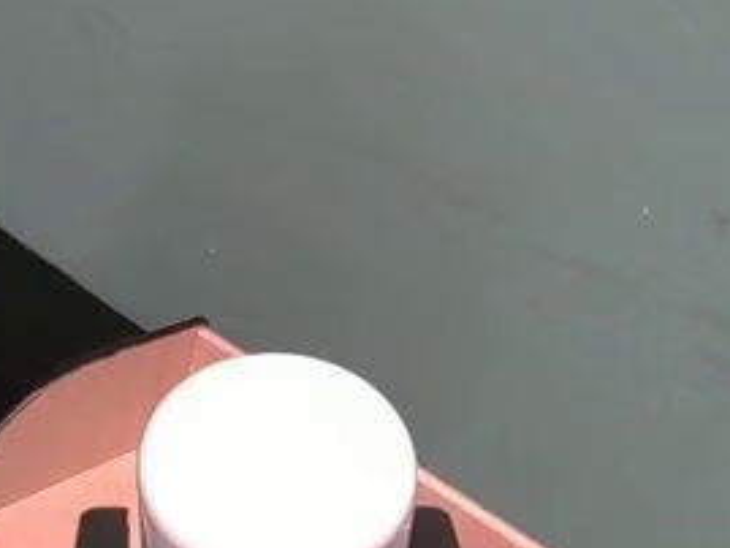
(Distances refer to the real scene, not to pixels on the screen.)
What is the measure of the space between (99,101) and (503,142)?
29.8 centimetres

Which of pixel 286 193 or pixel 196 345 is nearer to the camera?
pixel 196 345

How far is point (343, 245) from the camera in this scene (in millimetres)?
604

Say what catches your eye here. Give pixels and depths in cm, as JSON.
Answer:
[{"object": "facial cleanser", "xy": [272, 511], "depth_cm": 12.5}]

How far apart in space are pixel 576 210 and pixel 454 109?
7.9 cm

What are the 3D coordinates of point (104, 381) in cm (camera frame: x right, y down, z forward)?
(-10.2, 4.2, 41.2)

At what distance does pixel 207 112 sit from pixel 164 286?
0.406 ft

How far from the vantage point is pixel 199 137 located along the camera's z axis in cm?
65.0

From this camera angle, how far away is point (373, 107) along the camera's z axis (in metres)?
0.572

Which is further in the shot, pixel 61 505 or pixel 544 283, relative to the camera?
pixel 544 283

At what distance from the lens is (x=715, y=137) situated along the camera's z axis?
18.75 inches

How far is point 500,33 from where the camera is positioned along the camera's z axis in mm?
522

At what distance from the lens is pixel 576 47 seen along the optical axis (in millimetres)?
502

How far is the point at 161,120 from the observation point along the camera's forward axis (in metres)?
0.666

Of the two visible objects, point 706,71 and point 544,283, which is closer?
point 706,71

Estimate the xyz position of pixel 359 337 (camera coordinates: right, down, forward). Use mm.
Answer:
(-5, 35, 610)

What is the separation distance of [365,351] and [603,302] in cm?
14.5

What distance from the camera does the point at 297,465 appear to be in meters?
0.131
